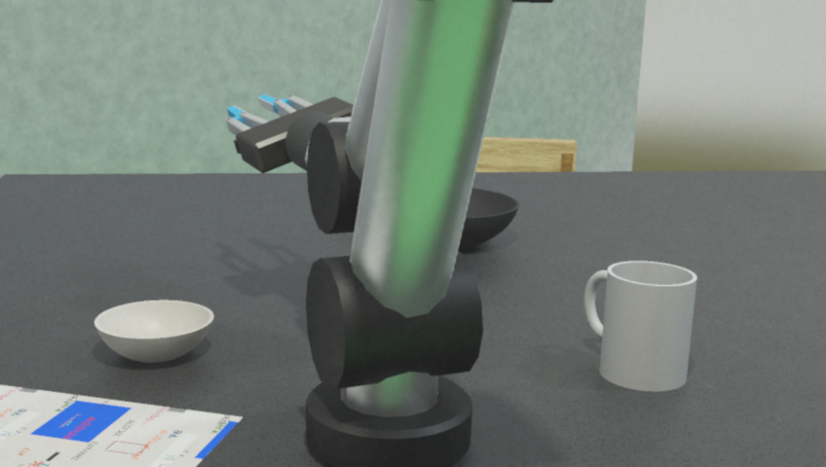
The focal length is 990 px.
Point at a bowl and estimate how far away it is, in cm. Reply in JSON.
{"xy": [154, 325], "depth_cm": 89.3}
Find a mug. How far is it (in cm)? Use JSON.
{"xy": [644, 323], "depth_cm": 79.9}
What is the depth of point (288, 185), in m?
1.575
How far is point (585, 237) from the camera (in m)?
1.301
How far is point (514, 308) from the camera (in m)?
1.008
